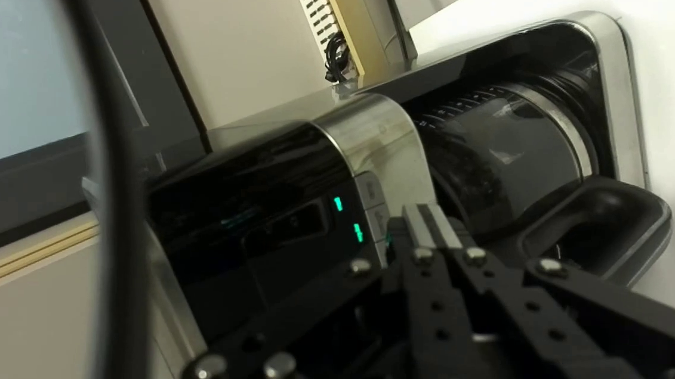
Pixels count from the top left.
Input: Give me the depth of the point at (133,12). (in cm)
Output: It's about 52.0 centimeters away.
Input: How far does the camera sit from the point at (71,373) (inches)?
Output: Approximately 14.9 inches.
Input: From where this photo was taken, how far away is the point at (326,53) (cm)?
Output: About 56.7 centimeters.
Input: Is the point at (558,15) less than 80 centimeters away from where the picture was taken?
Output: yes
